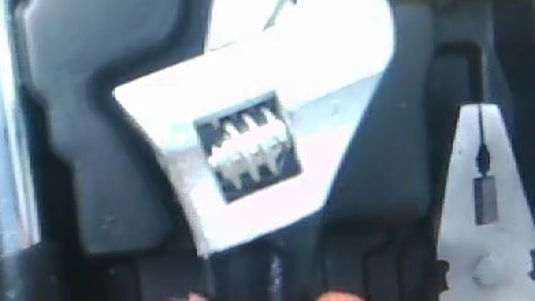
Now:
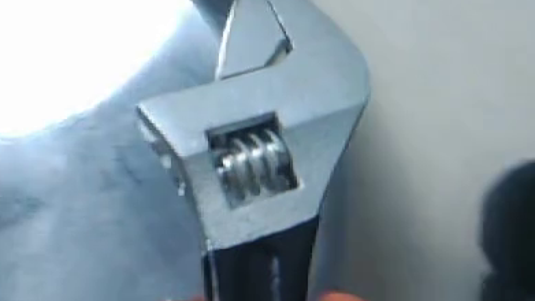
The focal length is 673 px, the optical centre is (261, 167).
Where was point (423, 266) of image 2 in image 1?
out of view
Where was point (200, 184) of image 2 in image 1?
moved
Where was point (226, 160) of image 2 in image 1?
moved
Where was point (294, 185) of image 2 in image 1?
moved
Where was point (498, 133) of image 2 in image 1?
out of view
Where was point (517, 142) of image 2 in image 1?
out of view
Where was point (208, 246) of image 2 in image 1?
moved
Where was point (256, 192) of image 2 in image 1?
moved
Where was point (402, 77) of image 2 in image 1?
out of view
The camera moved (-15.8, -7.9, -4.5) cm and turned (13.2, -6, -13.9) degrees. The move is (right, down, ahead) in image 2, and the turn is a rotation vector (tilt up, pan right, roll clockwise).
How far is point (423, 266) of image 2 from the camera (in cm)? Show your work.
In image 1: out of view, so can't triangulate
Estimated depth: about 22.4 cm
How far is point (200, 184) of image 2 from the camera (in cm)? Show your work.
In image 1: it moved, so can't triangulate
Estimated depth: about 11.4 cm
